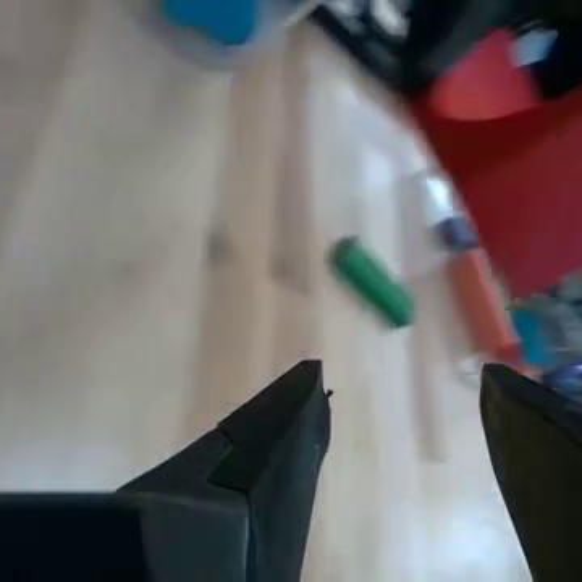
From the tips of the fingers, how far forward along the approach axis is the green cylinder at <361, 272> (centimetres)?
24.5 centimetres
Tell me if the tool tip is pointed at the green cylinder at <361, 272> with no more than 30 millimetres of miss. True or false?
false
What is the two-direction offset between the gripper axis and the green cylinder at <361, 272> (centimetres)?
left 0.9 centimetres / down 5.7 centimetres
